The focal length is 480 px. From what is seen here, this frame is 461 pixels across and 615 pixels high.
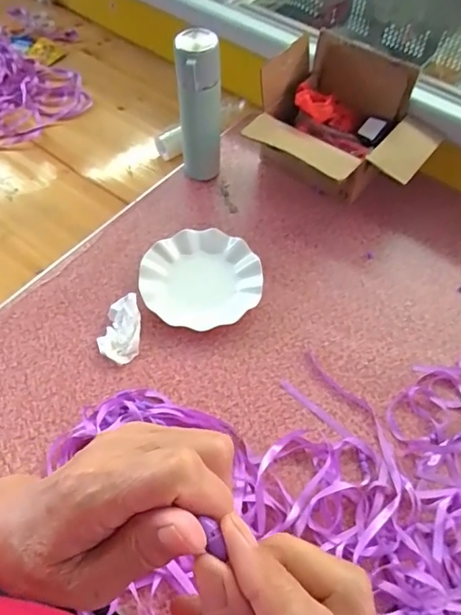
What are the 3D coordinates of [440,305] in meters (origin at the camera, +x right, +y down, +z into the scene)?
(0.322, -0.003, 0.742)

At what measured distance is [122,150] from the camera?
0.977 meters

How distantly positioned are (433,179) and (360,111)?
0.564ft

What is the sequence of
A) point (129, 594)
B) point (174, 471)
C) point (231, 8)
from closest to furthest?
1. point (174, 471)
2. point (129, 594)
3. point (231, 8)

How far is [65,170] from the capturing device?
91.1cm

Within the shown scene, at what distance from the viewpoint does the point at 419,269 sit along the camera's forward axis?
778 mm

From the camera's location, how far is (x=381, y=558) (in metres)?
0.542

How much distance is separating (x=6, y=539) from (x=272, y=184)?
0.749 meters

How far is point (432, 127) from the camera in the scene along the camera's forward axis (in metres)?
0.790

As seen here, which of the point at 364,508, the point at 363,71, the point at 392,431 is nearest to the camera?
the point at 364,508

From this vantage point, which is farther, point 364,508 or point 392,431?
point 392,431

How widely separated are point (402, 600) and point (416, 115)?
701mm

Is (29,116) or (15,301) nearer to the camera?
(15,301)

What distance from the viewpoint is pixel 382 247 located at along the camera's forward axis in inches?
31.41

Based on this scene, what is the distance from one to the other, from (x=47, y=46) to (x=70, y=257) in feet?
2.111

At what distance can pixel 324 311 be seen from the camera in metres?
0.732

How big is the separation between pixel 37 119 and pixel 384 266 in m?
0.760

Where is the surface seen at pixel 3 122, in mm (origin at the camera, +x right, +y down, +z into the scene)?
(-464, -378, 989)

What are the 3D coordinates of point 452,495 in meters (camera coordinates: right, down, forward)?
(0.267, 0.226, 0.582)

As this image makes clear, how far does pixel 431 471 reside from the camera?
60.8 centimetres

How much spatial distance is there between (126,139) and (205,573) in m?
0.947

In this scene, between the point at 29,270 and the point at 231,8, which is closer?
the point at 29,270

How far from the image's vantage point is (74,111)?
1.022 meters
